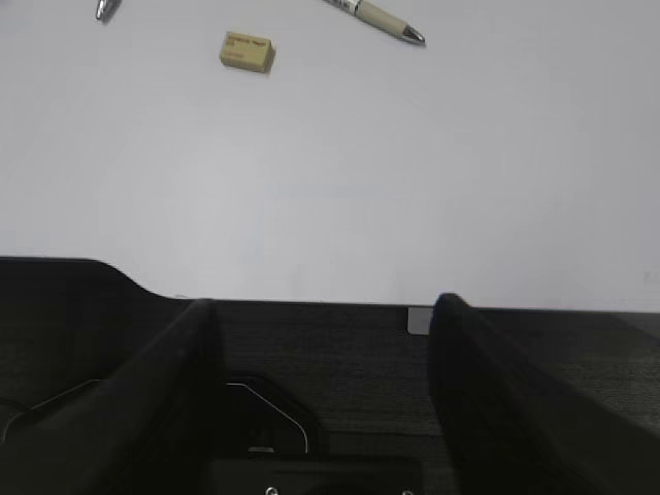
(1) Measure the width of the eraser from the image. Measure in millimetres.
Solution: 22
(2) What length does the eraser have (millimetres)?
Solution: 35
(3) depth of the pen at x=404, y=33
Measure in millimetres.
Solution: 355
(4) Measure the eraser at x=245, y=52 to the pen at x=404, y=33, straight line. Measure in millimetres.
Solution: 111
